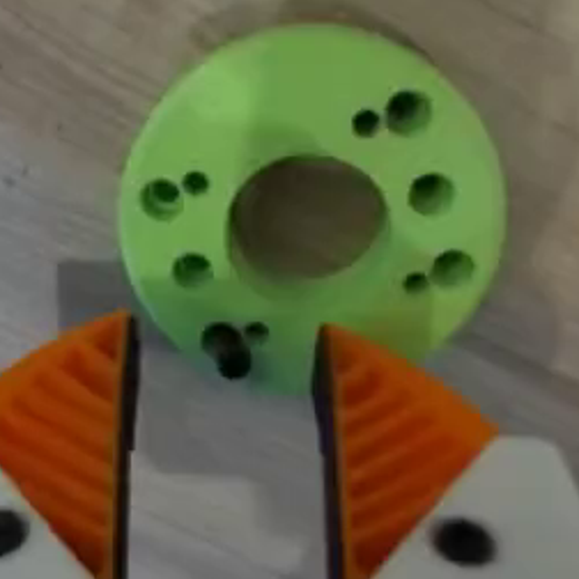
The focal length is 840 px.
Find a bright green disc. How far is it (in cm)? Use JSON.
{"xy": [299, 88], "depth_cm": 18.4}
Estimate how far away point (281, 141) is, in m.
0.189
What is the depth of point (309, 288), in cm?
21.2
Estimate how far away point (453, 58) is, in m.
0.197
